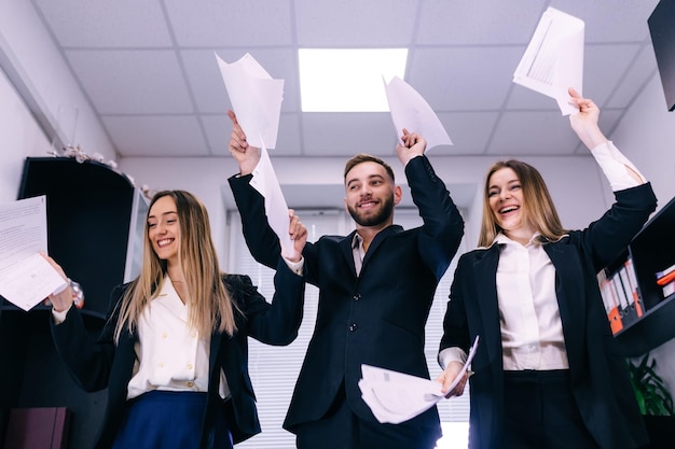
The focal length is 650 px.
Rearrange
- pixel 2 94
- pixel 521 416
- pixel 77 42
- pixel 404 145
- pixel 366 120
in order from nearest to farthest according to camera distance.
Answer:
pixel 521 416, pixel 404 145, pixel 2 94, pixel 77 42, pixel 366 120

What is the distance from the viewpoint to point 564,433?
1.42 metres

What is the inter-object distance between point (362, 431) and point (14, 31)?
227 cm

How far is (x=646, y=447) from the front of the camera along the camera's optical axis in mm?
1553

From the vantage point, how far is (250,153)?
6.17 ft

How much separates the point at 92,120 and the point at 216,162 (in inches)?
31.3

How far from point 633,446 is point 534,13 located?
2.22 metres

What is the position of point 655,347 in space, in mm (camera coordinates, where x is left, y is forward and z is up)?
(-1472, 3031, -570)

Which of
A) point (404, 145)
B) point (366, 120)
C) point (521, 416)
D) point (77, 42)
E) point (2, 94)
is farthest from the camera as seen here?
point (366, 120)

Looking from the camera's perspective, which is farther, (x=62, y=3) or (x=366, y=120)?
(x=366, y=120)

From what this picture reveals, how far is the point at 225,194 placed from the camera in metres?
4.14

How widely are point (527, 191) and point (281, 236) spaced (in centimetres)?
73

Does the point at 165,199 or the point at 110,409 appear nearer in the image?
the point at 110,409

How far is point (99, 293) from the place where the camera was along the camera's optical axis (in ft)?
9.86

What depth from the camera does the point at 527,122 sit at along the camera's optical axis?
150 inches

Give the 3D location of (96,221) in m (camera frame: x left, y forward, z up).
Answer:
(1.14, 3.09, 0.02)

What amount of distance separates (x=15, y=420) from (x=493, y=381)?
6.58 feet

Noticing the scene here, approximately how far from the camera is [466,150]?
13.5 ft

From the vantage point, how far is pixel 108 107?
3.62 metres

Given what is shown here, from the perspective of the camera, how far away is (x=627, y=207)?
1566 millimetres

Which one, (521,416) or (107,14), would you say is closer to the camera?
(521,416)

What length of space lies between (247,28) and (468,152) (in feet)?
5.56

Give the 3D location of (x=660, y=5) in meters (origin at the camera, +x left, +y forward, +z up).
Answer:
(-1.15, 2.34, 0.78)
